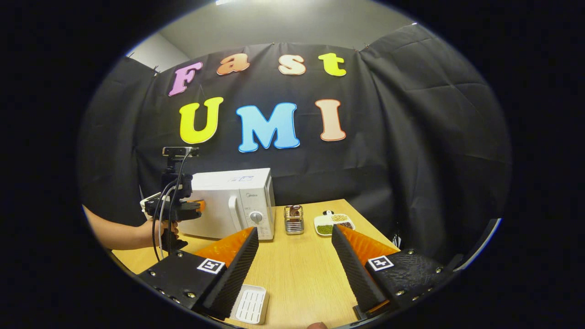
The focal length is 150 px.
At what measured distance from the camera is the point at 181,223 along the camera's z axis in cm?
41.1

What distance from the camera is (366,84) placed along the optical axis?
77.7 centimetres

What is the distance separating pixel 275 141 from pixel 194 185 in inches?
19.66

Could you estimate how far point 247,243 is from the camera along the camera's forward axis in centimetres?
10.9

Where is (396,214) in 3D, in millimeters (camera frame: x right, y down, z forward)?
(680, 355, 752)

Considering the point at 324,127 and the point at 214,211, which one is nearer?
the point at 214,211

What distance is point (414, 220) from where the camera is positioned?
22.57 inches

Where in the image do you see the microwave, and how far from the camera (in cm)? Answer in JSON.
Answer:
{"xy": [237, 200], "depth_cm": 41.7}

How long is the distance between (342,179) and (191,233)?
83.5 cm

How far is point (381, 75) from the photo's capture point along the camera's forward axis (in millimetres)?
655

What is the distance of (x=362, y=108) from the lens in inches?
31.99

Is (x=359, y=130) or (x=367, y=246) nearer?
(x=367, y=246)

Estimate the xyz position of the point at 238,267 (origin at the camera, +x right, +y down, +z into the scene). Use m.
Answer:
(-0.039, 0.081, 0.077)

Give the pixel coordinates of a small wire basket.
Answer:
(294,220)

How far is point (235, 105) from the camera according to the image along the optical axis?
0.74 metres

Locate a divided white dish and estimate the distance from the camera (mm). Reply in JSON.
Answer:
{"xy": [333, 220], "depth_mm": 558}

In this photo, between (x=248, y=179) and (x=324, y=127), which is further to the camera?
(x=324, y=127)

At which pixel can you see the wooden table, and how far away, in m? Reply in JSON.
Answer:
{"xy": [301, 273], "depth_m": 0.298}

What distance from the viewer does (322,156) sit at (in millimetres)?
822

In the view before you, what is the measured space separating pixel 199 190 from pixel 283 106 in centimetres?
65.8

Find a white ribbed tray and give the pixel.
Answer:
(250, 303)

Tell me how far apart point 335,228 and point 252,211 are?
34.6cm
